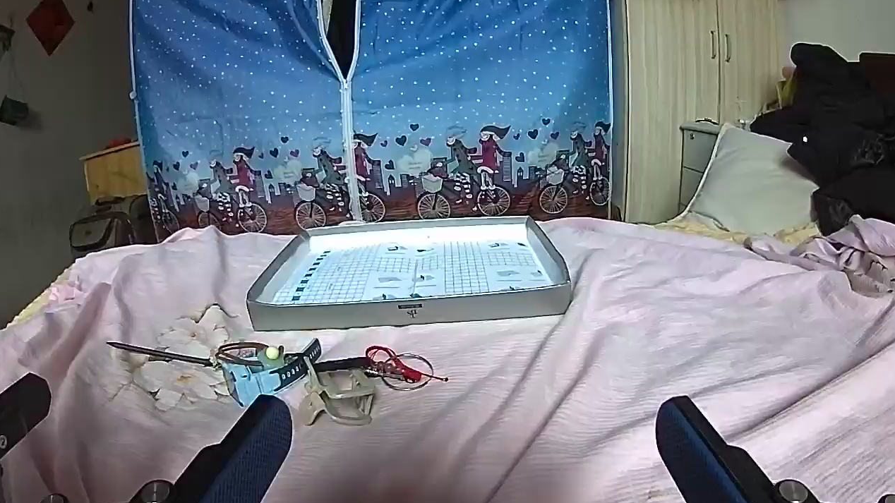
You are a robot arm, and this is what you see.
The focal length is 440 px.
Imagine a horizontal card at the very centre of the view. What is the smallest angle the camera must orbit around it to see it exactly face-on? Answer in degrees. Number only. 72
